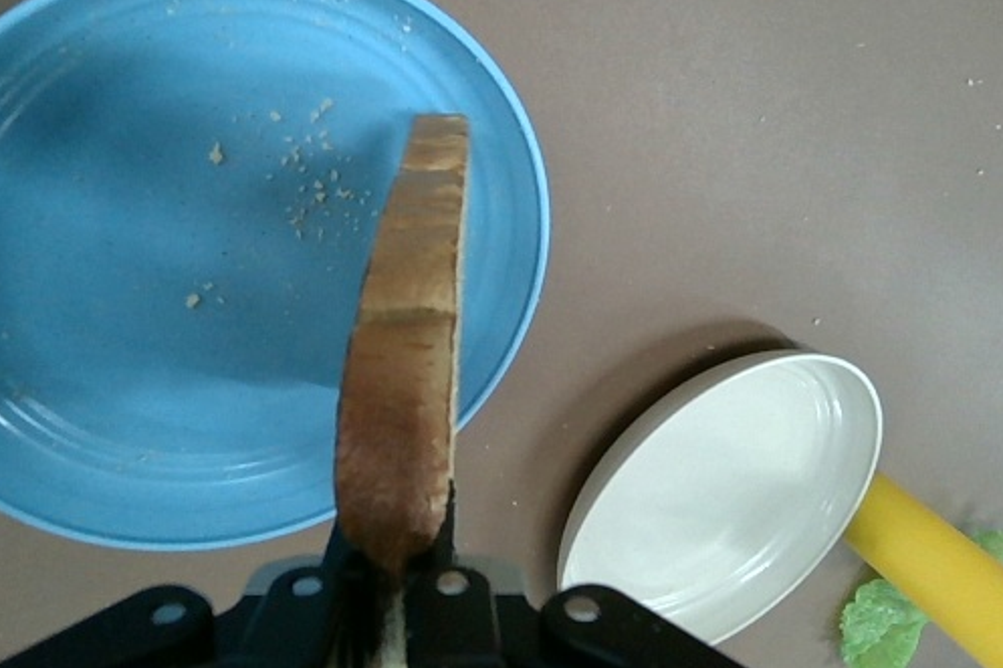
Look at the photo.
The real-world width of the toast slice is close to 1.8 centimetres.
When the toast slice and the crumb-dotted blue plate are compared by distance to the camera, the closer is the toast slice.
